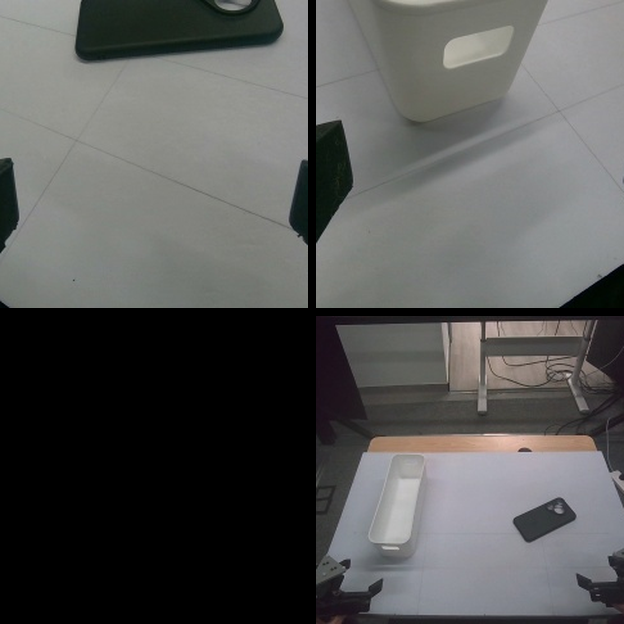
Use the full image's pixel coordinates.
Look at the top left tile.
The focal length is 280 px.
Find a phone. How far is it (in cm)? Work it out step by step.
Pixel: (176, 25)
Endpoints: (77, 30), (282, 30)
Size in pixels = 282 - 77 = 205 px
True size ≈ 16.6 cm
Depth = focal length × true size / size in pixels = 280 × 16.6 / 205 = 22.7 cm
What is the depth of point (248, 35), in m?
0.21
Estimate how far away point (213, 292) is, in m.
0.15
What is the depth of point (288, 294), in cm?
14.4
